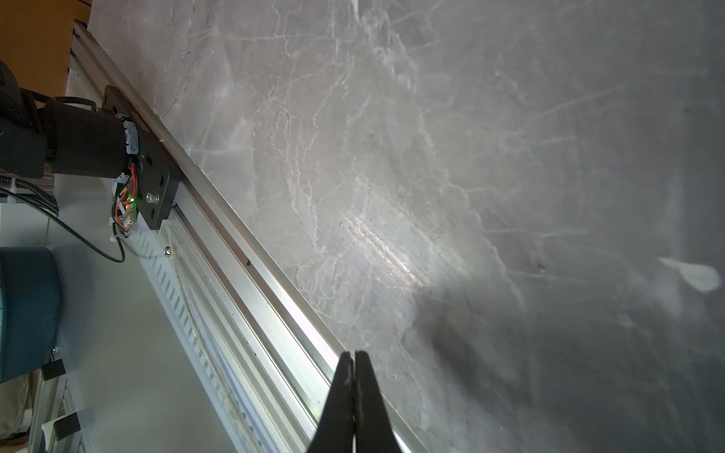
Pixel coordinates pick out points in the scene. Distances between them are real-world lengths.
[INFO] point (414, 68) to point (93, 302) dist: 52cm.
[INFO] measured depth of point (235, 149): 20cm.
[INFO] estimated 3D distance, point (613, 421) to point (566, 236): 6cm.
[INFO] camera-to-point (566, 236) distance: 10cm.
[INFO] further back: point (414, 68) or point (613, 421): Point (414, 68).
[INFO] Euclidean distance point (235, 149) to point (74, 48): 47cm.
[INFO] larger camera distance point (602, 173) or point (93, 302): Point (93, 302).
